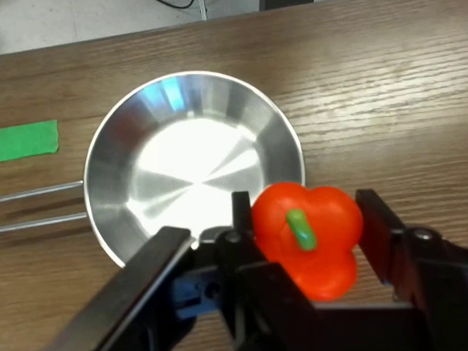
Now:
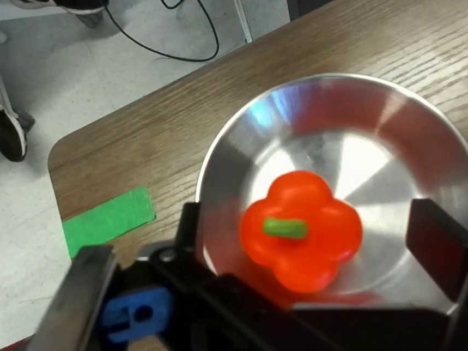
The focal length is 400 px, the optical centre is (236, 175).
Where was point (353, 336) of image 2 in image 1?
on the gripper
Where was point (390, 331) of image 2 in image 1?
on the gripper
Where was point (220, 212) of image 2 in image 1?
[109, 162]
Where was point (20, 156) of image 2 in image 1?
out of view
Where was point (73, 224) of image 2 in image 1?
out of view
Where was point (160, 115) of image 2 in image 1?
[86, 64]
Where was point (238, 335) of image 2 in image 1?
on the gripper
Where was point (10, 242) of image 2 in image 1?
out of view
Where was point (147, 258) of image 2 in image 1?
on the gripper
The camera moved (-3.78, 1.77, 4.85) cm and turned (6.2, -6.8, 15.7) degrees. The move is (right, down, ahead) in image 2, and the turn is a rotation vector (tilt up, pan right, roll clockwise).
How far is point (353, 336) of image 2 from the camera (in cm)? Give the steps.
Same point in image 1: it moves with the camera, so can't triangulate
Estimated depth ≈ 8.6 cm
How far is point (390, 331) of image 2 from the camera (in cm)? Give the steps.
Same point in image 1: it moves with the camera, so can't triangulate
Estimated depth ≈ 8.9 cm
